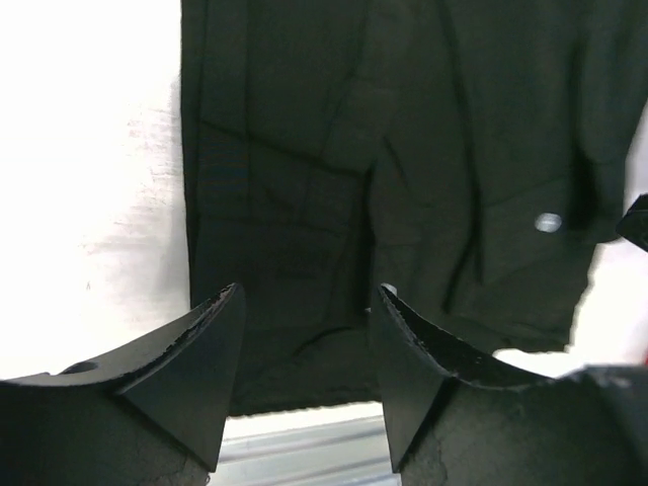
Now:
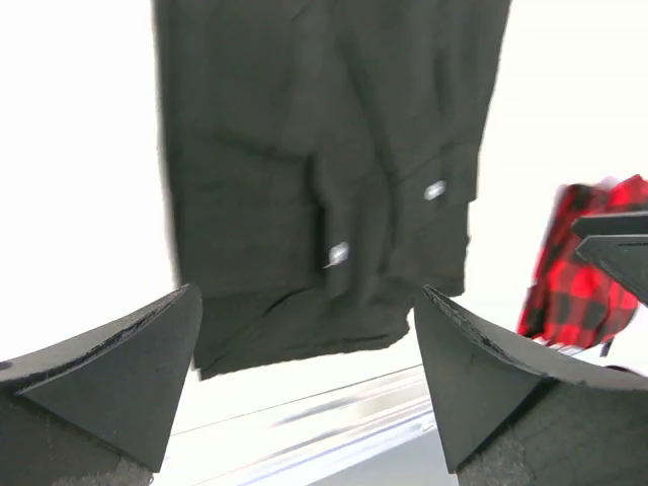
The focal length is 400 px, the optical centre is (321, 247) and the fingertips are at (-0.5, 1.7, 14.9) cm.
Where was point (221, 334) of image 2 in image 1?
[244, 371]
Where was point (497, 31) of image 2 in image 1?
out of view
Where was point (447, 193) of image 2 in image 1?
[559, 226]
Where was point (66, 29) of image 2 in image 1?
out of view
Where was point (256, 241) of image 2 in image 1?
[290, 266]
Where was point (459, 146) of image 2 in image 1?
[594, 165]
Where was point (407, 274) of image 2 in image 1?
[488, 319]
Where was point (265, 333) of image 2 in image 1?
[293, 375]
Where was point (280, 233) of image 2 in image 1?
[321, 260]
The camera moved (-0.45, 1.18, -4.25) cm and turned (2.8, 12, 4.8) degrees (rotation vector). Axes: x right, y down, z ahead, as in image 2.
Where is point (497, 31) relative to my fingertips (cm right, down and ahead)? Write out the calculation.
Match in image 1: out of view, so can't triangulate
Depth ≈ 28.8 cm
Right of the camera ≈ 12.9 cm
Down from the camera ≈ -15.8 cm
Offset = (right, down, depth) − fingertips = (12.9, -15.8, 28.8) − (-0.5, 1.7, 14.9) = (13.4, -17.5, 13.9) cm
Is that point where the fingertips would close? no
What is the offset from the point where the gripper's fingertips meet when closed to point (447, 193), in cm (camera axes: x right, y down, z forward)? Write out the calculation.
Match in image 1: (559, 226)
Lens distortion: too large to triangulate
Depth ≈ 31.3 cm
Right of the camera = (x − centre x) × depth / focal length = (447 − 321) × 31.3 / 400 = 9.9 cm
Down from the camera = (y − centre y) × depth / focal length = (193 − 247) × 31.3 / 400 = -4.2 cm
Offset = (right, down, depth) − fingertips = (9.9, -4.2, 31.3) − (-0.5, 1.7, 14.9) = (10.4, -5.9, 16.4) cm
Is that point where the fingertips would close? no
